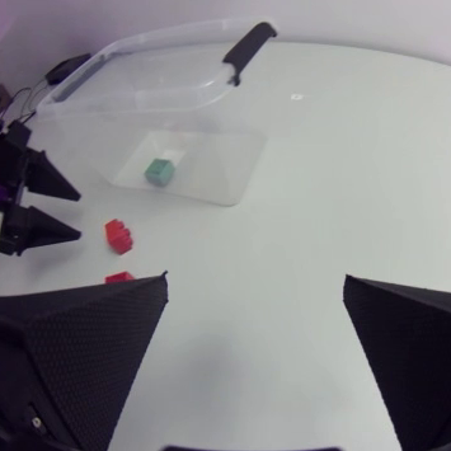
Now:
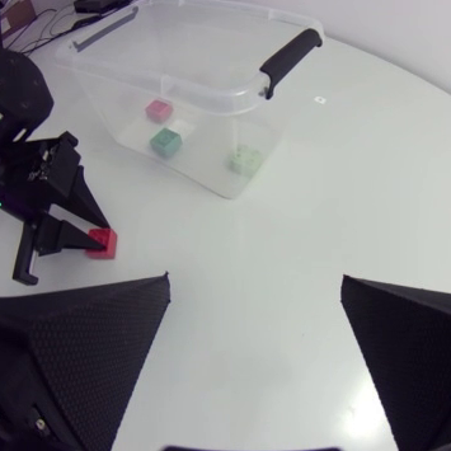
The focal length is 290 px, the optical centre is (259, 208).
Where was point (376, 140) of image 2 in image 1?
[360, 117]
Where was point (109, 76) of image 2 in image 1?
[89, 110]
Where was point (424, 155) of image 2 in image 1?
[411, 118]
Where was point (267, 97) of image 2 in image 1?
[235, 84]
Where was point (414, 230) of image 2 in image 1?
[423, 187]
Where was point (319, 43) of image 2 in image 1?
[274, 34]
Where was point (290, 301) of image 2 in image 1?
[317, 287]
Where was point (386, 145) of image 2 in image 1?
[372, 119]
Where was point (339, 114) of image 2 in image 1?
[319, 104]
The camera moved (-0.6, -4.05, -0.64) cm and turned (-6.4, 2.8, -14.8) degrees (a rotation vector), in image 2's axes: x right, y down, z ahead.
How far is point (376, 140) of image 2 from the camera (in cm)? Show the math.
Same point in image 1: (360, 117)
Lens distortion: too large to triangulate
Depth ≈ 42.0 cm
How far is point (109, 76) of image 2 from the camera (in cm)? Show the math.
Same point in image 1: (89, 110)
Lens distortion: too large to triangulate
Depth ≈ 22.3 cm
